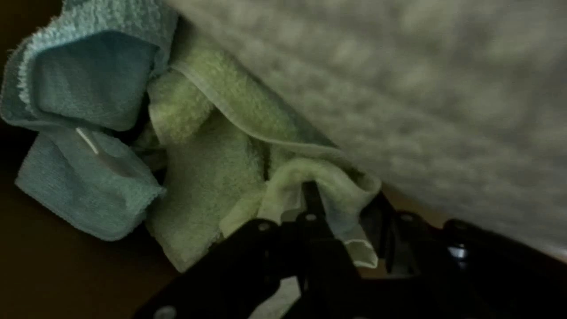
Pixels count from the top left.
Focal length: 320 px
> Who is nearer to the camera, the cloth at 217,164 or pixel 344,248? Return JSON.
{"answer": "pixel 344,248"}
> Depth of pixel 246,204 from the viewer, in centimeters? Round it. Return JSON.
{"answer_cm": 18}
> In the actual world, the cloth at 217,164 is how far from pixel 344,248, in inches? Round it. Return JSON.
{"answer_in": 5}
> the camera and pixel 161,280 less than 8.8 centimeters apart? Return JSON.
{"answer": false}
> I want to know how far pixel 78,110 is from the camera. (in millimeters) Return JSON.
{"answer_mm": 162}
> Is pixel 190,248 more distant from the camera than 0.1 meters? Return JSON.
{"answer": true}
